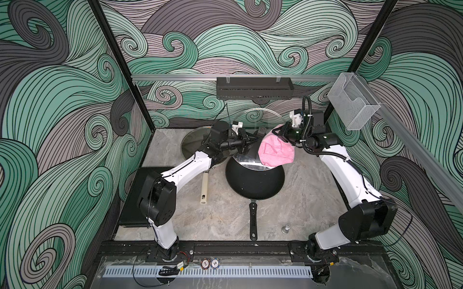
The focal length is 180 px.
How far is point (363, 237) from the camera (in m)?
0.441
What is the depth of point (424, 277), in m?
0.609
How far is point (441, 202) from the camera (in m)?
0.561
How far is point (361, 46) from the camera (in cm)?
85.1
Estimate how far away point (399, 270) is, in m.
0.692
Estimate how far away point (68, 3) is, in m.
0.627
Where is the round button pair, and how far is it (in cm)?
(206, 263), 72.1 cm
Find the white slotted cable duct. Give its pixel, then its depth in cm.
(109, 272), 70.9 cm
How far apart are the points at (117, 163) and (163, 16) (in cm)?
72.8
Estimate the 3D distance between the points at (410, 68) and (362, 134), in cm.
33.1
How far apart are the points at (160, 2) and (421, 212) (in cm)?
129.0
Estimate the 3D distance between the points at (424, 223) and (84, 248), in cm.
125.5
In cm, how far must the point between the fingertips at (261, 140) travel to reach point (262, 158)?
8.3
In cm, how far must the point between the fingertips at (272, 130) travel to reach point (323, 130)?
23.0
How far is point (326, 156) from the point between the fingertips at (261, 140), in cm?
27.7
